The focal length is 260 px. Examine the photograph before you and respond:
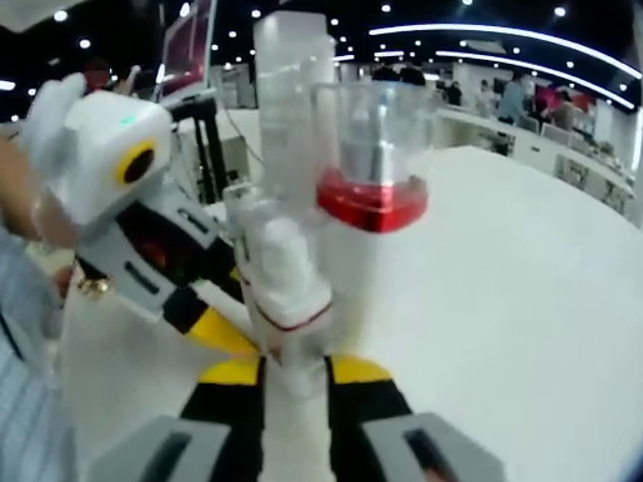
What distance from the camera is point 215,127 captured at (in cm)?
60.4

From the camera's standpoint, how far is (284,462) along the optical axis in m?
0.111

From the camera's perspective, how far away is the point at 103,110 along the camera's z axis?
8.1 cm

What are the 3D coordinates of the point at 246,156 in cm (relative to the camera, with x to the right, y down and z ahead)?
(-53.1, -61.2, 177.6)

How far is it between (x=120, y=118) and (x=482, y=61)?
5.904 meters

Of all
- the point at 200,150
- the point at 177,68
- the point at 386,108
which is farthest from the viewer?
the point at 200,150

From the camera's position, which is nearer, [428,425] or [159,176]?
[428,425]

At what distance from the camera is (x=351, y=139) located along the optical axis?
0.086m

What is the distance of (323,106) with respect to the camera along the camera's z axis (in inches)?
3.55

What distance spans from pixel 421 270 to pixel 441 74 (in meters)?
5.518

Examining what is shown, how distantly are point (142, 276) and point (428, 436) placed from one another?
15.4 centimetres

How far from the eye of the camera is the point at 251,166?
181.4 cm

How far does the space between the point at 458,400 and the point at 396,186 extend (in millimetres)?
152

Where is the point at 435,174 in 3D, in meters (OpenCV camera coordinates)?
(0.246, -0.142, 0.516)

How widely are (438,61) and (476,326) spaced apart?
18.491 ft

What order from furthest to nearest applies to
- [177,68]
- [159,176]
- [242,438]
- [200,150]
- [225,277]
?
[200,150], [177,68], [225,277], [159,176], [242,438]

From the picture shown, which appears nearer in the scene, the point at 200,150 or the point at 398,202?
the point at 398,202

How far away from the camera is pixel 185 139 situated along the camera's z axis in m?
1.420

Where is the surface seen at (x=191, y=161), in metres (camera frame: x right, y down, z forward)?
(-0.843, -0.528, 1.524)

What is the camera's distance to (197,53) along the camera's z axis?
372 millimetres

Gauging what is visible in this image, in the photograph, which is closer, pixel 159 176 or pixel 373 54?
pixel 159 176

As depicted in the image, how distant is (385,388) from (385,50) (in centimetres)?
566.1

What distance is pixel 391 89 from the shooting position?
0.075 metres
